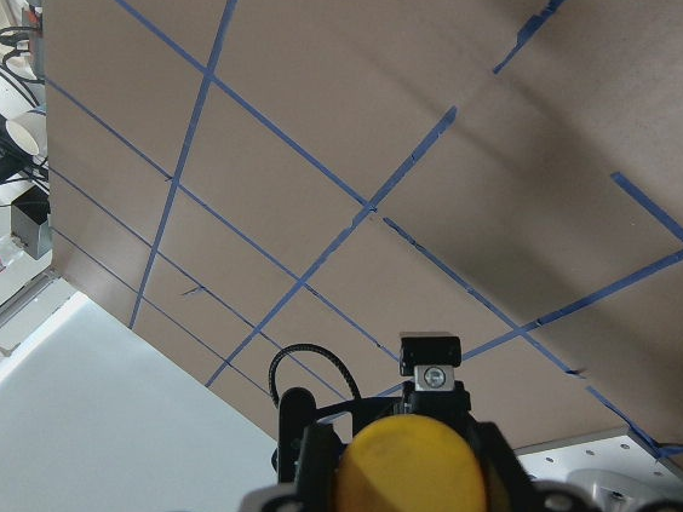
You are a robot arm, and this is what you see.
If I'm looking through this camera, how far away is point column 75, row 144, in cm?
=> It's about 89.7 cm away.
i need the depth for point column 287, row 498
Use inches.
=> It's about 4.7 in away.
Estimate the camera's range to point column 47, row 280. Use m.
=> Close to 1.624 m.
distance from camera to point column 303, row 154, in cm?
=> Around 65.6 cm.
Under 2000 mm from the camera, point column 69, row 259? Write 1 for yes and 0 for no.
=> 1
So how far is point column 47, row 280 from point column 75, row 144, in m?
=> Somewhere around 0.874 m.
